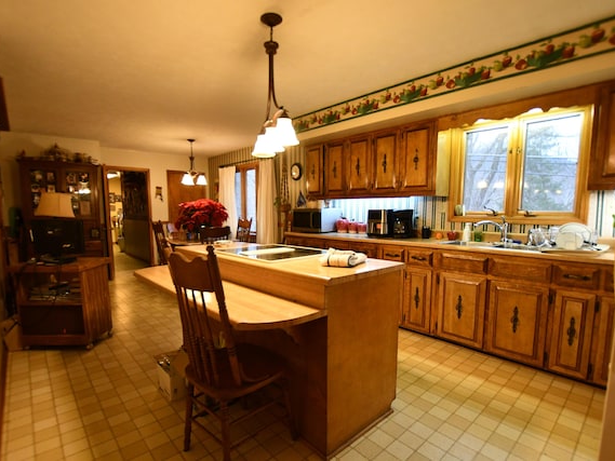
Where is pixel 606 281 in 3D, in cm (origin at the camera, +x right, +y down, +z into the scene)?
(200, 34, 205)

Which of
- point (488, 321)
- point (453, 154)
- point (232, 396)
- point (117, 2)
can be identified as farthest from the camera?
point (453, 154)

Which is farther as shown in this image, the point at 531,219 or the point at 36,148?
the point at 36,148

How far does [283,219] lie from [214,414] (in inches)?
150

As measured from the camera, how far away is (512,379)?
7.54ft

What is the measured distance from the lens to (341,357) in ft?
5.19

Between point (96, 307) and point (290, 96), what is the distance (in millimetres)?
2878

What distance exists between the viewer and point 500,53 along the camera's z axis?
2394 millimetres

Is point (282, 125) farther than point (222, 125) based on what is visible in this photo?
No

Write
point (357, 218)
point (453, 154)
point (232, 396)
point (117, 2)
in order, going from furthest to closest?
1. point (357, 218)
2. point (453, 154)
3. point (117, 2)
4. point (232, 396)

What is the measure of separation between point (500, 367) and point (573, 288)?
82 centimetres

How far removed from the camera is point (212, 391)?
1420 millimetres

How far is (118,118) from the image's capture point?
13.0ft

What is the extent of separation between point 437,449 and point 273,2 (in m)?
2.66

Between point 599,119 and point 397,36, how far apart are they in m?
1.57

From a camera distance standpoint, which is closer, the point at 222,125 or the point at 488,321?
the point at 488,321

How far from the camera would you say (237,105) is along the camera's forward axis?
354cm

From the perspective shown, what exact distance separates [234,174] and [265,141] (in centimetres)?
449

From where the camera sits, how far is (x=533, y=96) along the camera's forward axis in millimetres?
2462

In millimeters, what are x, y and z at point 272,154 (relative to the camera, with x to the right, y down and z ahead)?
(-240, -522, 2112)

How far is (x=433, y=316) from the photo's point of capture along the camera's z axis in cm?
294

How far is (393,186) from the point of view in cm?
340

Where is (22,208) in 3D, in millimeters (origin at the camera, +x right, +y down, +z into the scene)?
(-4273, -324, 4584)
